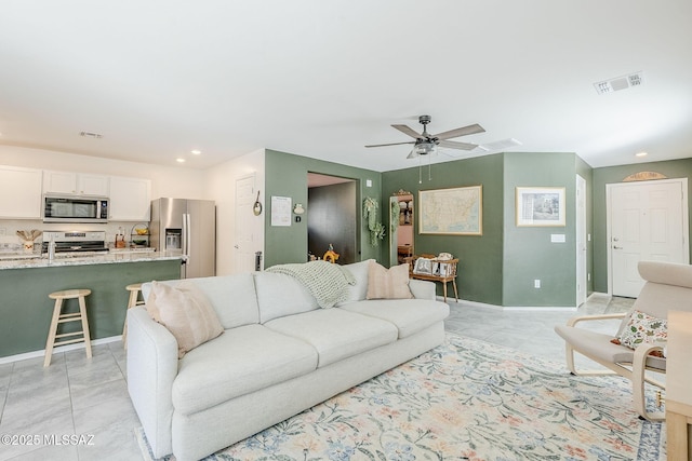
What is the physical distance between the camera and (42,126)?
3.73m

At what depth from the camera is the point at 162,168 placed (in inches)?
234

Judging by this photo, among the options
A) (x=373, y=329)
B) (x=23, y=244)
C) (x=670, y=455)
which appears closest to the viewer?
(x=670, y=455)

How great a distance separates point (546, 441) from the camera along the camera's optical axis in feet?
6.15

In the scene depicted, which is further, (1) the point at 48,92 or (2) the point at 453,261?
(2) the point at 453,261

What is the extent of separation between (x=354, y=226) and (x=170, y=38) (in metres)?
4.83

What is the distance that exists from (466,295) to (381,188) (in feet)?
8.84

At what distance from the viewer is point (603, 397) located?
2338 millimetres

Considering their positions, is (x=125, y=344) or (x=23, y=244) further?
(x=23, y=244)

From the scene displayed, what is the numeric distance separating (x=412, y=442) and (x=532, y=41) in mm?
2582

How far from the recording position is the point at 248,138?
4266 mm

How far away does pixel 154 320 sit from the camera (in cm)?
204

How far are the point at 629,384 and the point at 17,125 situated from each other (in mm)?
6587

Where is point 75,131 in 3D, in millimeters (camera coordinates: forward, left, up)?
(3902, 3285, 1206)

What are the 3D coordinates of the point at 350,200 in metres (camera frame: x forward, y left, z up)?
(6.68, -0.10, 0.63)

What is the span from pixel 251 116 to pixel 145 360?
251cm

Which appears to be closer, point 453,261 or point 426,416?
point 426,416

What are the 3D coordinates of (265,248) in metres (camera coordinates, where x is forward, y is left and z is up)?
(4.73, 1.19, -0.27)

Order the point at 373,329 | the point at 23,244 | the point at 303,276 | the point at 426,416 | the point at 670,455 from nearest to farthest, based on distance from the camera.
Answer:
the point at 670,455
the point at 426,416
the point at 373,329
the point at 303,276
the point at 23,244

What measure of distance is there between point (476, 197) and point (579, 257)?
1.83 m

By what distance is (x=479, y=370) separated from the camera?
9.12ft

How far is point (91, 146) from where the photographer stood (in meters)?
4.61

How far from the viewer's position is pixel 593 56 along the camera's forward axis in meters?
2.24
